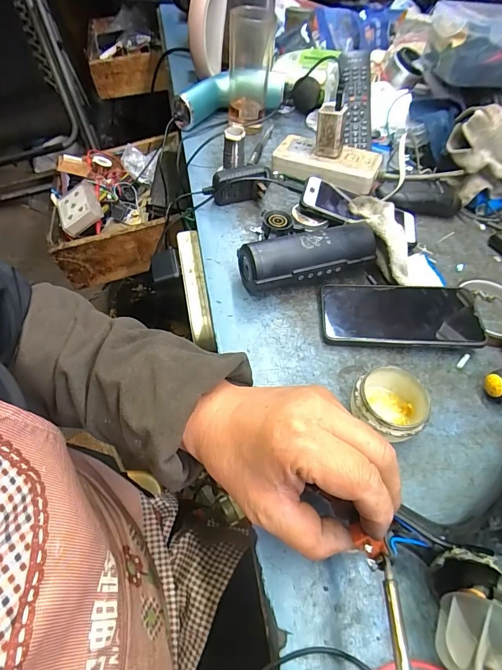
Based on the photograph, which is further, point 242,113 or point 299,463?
point 242,113

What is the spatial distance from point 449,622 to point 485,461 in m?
0.155

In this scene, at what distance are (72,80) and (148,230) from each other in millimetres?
1409

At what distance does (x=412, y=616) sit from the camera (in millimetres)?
259

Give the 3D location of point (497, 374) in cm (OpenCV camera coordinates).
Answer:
(22.7, 3.6, 34.9)

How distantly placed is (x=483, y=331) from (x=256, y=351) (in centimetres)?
23.3

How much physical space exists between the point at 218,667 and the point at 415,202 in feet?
1.889

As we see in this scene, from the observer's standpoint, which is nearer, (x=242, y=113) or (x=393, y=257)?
(x=393, y=257)

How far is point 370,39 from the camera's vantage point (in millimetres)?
751

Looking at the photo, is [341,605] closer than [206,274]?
Yes

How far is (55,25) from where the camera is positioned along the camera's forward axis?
55.57 inches

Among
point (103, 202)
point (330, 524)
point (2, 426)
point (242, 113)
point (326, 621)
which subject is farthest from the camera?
point (103, 202)

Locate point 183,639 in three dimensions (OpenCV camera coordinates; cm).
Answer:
(-6.2, 28.2, 35.0)

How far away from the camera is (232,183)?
497mm

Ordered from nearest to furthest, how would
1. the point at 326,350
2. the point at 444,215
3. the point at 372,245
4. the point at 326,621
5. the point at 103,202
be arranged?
the point at 326,621 → the point at 326,350 → the point at 372,245 → the point at 444,215 → the point at 103,202

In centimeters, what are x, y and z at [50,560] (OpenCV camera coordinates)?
(-9.9, 11.2, 18.7)

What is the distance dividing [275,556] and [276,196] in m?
0.452

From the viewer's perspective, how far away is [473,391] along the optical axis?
37.0 centimetres

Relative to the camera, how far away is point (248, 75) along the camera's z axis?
0.643 m

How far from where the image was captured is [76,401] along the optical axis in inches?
11.10

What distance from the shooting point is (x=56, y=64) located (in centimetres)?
152.7

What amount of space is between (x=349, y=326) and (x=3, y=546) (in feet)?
1.065

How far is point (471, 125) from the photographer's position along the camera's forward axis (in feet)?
1.609
